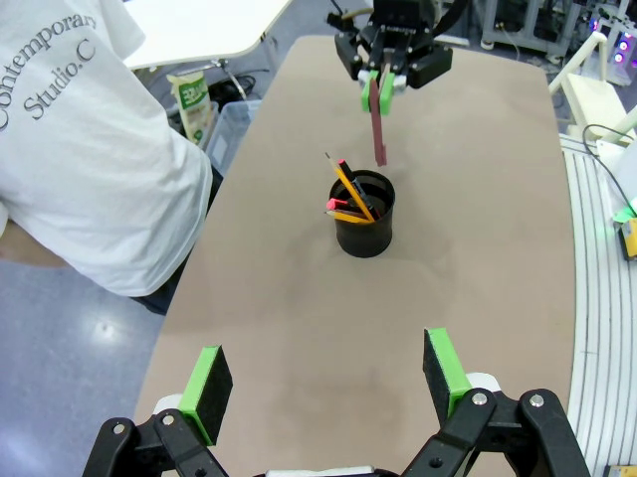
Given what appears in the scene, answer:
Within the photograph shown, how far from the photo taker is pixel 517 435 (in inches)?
3.30

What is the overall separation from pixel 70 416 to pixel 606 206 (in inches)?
90.26

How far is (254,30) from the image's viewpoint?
843 millimetres

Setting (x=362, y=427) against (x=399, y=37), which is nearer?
(x=399, y=37)

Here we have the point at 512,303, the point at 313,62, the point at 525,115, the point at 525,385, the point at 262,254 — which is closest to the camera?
the point at 525,385

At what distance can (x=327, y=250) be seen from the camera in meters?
0.533

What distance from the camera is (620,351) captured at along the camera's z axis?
1.643 feet

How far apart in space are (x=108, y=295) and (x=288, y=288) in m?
1.563

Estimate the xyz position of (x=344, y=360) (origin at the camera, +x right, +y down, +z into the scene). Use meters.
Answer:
(0.033, 0.153, 0.460)

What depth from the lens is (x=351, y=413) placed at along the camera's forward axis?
427 millimetres

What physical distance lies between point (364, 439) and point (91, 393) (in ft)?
5.405

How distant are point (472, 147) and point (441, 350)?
0.554m

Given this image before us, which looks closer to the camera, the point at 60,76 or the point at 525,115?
the point at 60,76

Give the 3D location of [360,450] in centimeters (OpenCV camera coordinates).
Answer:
(5.2, 26.0, 40.4)

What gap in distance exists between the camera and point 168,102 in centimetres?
234.2

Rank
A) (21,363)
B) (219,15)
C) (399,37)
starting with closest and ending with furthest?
1. (399,37)
2. (219,15)
3. (21,363)

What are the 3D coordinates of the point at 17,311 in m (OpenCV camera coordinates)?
(-1.940, 0.429, 1.708)

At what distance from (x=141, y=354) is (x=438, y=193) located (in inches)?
59.42

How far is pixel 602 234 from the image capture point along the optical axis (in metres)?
0.608

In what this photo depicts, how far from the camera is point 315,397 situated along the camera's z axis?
0.443 m

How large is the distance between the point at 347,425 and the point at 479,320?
22.5cm

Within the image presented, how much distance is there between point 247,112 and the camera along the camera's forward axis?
1.869 m

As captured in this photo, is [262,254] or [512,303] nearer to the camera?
[512,303]
